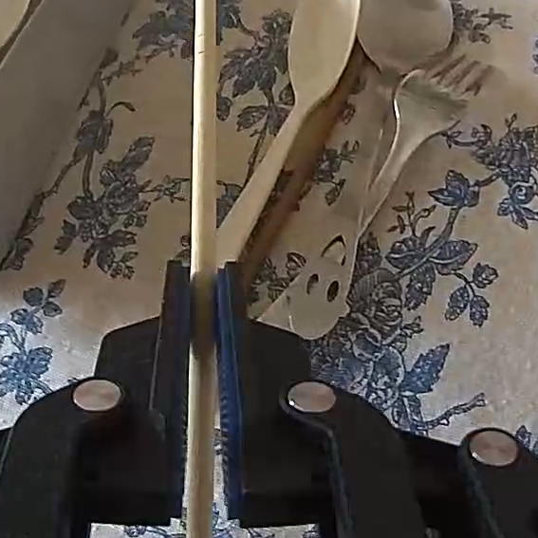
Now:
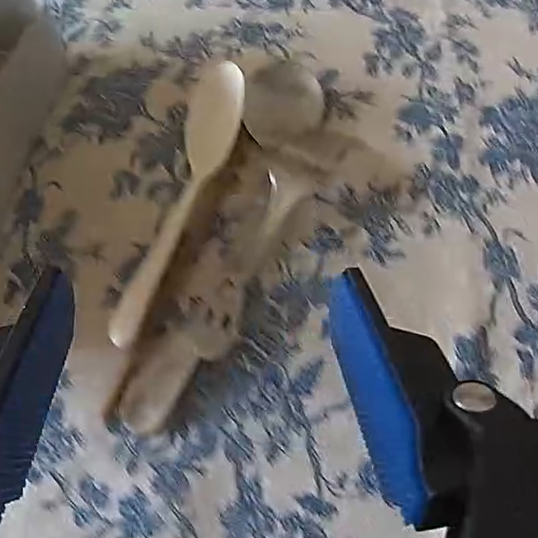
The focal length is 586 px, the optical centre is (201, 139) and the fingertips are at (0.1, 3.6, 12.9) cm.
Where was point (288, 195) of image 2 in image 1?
[413, 131]
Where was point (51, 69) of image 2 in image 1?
out of view
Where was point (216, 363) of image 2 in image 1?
[317, 344]
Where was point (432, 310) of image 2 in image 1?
out of view
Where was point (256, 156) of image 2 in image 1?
[373, 80]
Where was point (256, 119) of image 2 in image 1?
[373, 34]
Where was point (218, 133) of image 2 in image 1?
[328, 49]
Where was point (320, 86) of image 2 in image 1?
[448, 1]
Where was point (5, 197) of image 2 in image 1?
[65, 120]
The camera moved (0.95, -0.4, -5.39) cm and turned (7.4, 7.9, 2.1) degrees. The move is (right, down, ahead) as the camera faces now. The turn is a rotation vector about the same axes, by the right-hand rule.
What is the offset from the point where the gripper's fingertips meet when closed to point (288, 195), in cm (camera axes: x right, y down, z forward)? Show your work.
Same point in image 1: (413, 131)
Lens distortion: too large to triangulate
Estimated depth ≈ 27.7 cm
Right of the camera = (x - centre x) * depth / focal length = (288 - 201) * 27.7 / 586 = 4.1 cm
Down from the camera = (y - centre y) * depth / focal length = (195 - 139) * 27.7 / 586 = 2.6 cm
From the fingertips = (right, down, depth) - fingertips = (4.1, 2.6, 27.7) - (0.1, 3.6, 12.9) = (4.0, -1.0, 14.8) cm
Would the fingertips close on that exact spot? no
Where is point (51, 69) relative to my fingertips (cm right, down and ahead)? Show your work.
Same point in image 1: out of view, so can't triangulate
Estimated depth ≈ 33.7 cm
Right of the camera ≈ -8.8 cm
Down from the camera ≈ -4.1 cm
From the fingertips = (right, down, depth) - fingertips = (-8.8, -4.1, 33.7) - (0.1, 3.6, 12.9) = (-8.9, -7.7, 20.8) cm
Would the fingertips close on that exact spot? no
